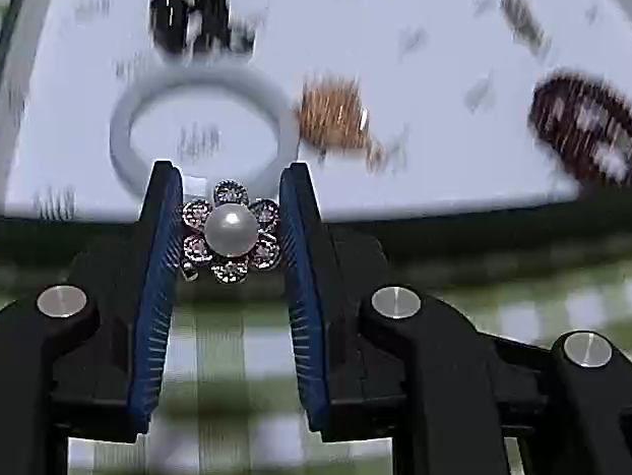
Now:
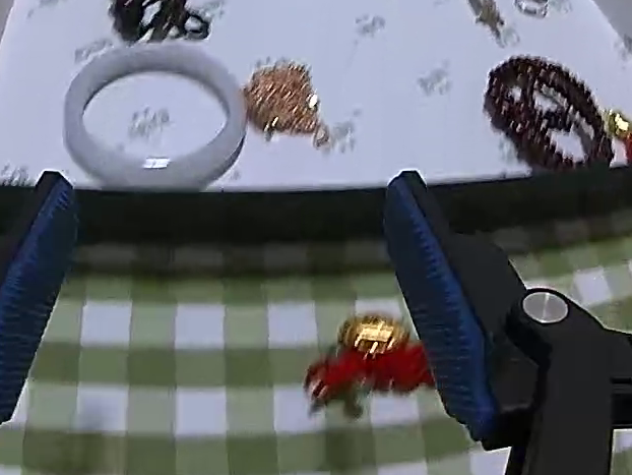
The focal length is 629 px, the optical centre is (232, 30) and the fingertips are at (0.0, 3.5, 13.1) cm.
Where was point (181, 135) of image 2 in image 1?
[231, 154]
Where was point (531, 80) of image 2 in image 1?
[573, 94]
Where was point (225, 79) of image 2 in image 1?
[273, 95]
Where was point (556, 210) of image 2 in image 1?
[605, 222]
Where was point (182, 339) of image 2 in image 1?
[252, 367]
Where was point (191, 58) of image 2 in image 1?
[238, 73]
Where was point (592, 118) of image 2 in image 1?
out of view
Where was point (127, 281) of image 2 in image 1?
[189, 310]
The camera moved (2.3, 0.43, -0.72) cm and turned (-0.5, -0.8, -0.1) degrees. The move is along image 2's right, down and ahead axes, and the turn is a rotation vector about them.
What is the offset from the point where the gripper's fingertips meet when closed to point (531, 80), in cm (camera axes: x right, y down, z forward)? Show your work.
Match in image 1: (573, 94)
Lens distortion: too large to triangulate
Depth ≈ 26.0 cm
Right of the camera ≈ 13.5 cm
Down from the camera ≈ 2.3 cm
From the fingertips = (right, down, depth) − fingertips = (13.5, 2.3, 26.0) − (0.0, 3.5, 13.1) = (13.5, -1.2, 12.9) cm
Would closing now pinch that exact spot? no
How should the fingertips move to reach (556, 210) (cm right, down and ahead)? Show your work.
Match in image 1: (605, 222)
Lens distortion: too large to triangulate
Depth ≈ 20.6 cm
Right of the camera ≈ 12.1 cm
Down from the camera ≈ 6.7 cm
From the fingertips = (right, down, depth) − fingertips = (12.1, 6.7, 20.6) − (0.0, 3.5, 13.1) = (12.1, 3.2, 7.5) cm
Would closing now pinch that exact spot? no
